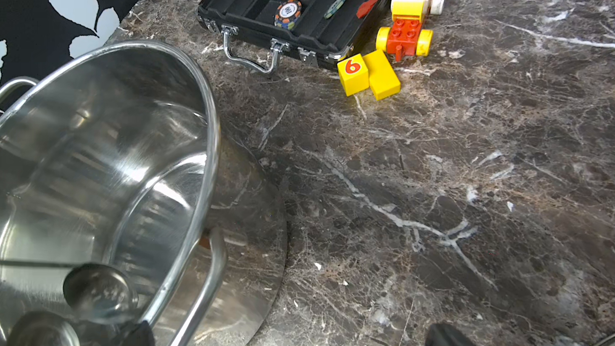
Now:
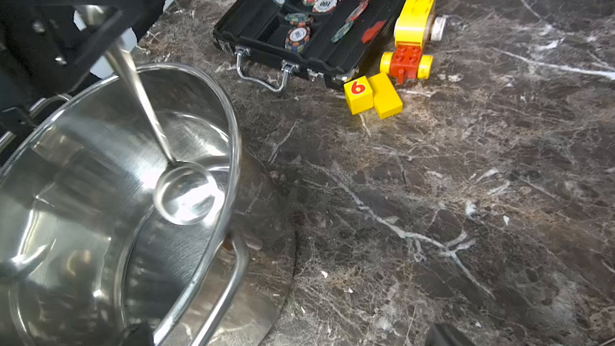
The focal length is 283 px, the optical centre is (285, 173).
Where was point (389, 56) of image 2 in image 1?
[386, 31]
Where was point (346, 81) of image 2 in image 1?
[340, 60]
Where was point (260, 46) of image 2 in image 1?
[248, 24]
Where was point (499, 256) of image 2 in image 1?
[502, 245]
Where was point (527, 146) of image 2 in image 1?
[533, 126]
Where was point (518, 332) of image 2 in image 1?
[522, 324]
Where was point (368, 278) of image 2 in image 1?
[364, 269]
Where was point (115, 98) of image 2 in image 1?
[88, 83]
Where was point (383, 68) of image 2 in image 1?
[379, 45]
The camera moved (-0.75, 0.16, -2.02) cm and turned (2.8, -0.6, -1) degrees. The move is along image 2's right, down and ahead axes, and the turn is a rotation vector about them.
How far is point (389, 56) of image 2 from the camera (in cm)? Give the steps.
In image 1: (386, 31)
Lens distortion: small, but non-square pixels can throw off triangulation
Depth ≈ 37.1 cm
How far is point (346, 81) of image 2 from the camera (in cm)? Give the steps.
In image 1: (340, 60)
Lens distortion: small, but non-square pixels can throw off triangulation
Depth ≈ 37.0 cm
